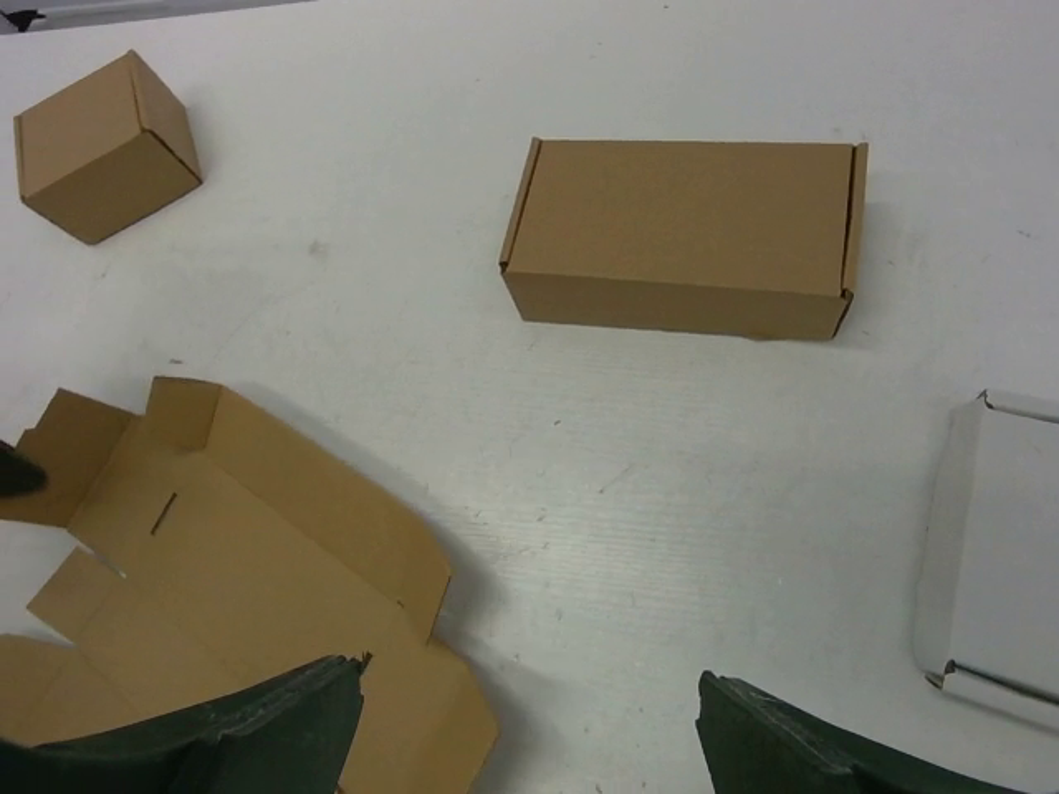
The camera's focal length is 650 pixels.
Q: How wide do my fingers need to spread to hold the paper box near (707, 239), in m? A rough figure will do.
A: 0.10 metres
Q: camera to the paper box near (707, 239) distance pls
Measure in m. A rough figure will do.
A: 0.32 metres
